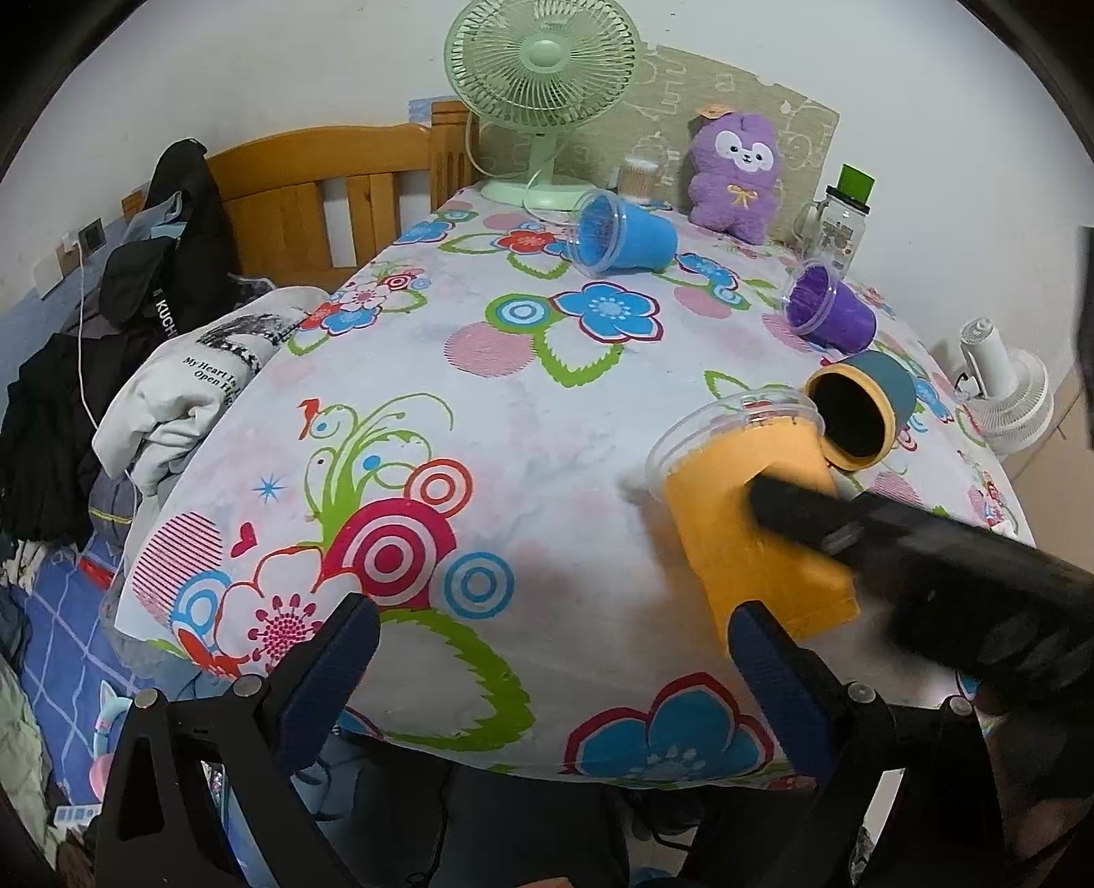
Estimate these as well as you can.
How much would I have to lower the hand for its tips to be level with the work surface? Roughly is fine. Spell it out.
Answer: One inch
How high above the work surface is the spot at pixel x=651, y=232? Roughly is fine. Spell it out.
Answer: Two inches
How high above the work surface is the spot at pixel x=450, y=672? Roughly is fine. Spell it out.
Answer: Zero inches
